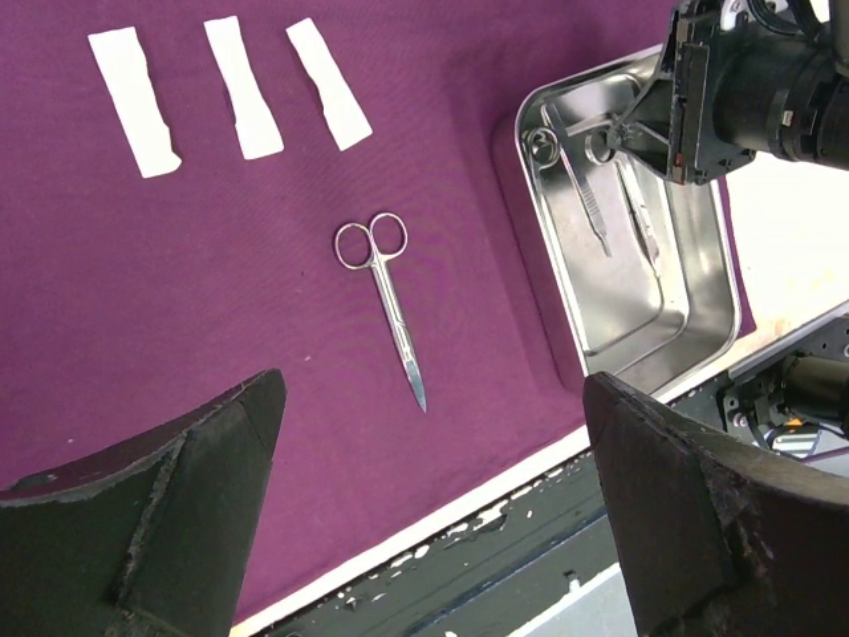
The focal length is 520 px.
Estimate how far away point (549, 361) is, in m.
0.403
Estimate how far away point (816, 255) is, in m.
0.520
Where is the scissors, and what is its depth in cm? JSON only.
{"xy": [376, 259], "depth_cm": 33.5}
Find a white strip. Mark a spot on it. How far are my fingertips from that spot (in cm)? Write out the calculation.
Where the fingertips would meet: at (434, 386), depth ≈ 14.9 cm
White strip: at (120, 53), depth ≈ 26.2 cm
Forward = object depth − fingertip depth = 26.2 − 14.9 = 11.3 cm
Right of the fingertips ≈ -16.0 cm
Down from the fingertips ≈ -15.5 cm
Total distance = √(forward² + right² + down²) = √(11.3² + (-16.0)² + (-15.5)²) = 25.0 cm
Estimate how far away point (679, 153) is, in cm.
30.2
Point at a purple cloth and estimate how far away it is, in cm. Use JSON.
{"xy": [151, 292], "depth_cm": 28.7}
